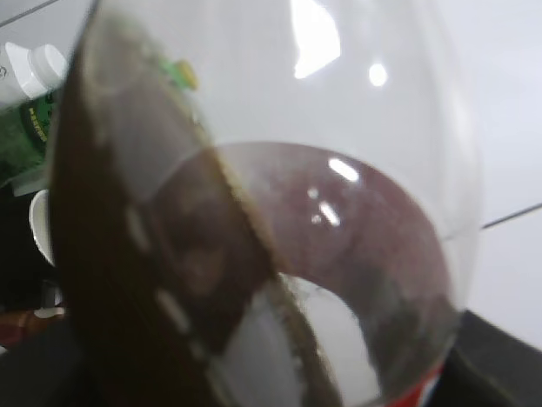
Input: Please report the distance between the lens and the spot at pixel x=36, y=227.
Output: approx. 34.4 cm
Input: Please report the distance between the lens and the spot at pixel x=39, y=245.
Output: approx. 33.8 cm
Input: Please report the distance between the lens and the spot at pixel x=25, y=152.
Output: approx. 36.0 cm
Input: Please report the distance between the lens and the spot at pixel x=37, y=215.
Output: approx. 35.2 cm
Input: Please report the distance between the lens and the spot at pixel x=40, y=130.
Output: approx. 35.3 cm
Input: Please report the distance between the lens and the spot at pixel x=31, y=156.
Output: approx. 36.3 cm
